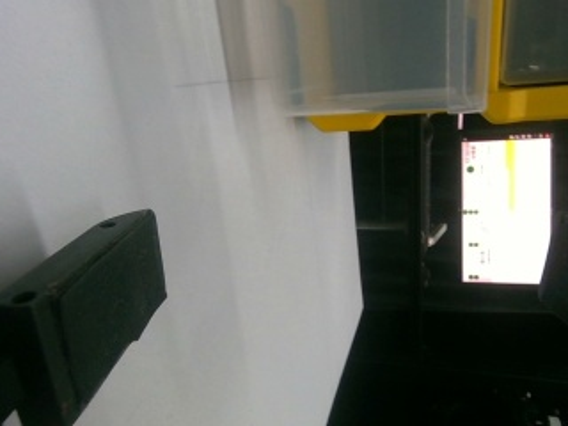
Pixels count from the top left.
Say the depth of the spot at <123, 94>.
It's 11.8 centimetres away.

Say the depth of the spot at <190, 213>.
It's 14.9 centimetres away.

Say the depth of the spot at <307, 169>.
It's 27.7 centimetres away.

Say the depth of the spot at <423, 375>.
It's 123.3 centimetres away.

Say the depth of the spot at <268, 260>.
It's 21.5 centimetres away.

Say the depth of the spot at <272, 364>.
It's 22.1 centimetres away.

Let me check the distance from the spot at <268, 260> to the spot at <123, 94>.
It's about 12.1 centimetres.

